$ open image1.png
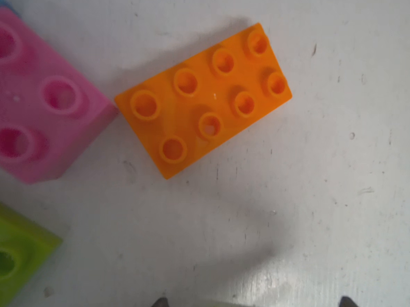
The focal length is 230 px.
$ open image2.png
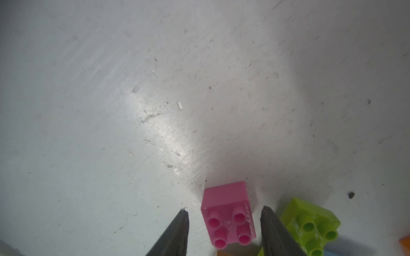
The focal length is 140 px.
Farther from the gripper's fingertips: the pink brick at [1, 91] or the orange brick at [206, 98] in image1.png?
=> The pink brick
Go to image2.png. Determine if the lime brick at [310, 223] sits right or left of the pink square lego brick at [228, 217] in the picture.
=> Right
